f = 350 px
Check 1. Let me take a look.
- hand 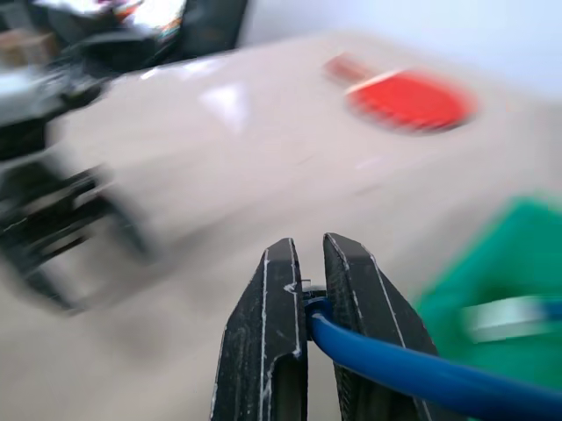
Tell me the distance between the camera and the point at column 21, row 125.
7.3 inches
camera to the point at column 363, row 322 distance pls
2.4 inches
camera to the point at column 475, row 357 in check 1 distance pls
8.6 inches
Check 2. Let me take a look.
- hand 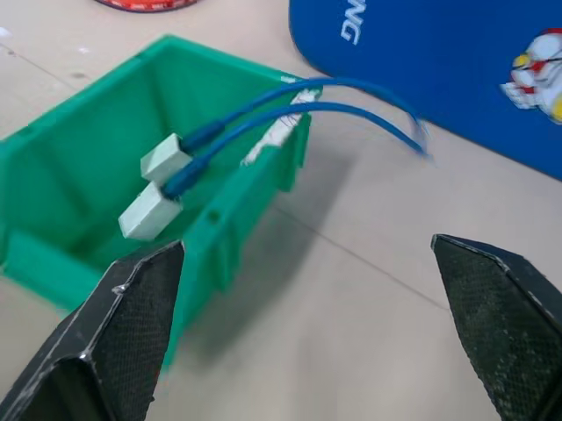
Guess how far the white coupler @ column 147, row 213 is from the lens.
7.6 inches
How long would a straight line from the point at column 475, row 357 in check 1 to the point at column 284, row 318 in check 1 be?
8.3 inches
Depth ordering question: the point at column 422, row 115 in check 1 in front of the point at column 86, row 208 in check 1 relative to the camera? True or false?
False
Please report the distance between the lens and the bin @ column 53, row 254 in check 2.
5.5 inches
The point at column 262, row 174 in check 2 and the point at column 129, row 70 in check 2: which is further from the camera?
The point at column 129, row 70 in check 2
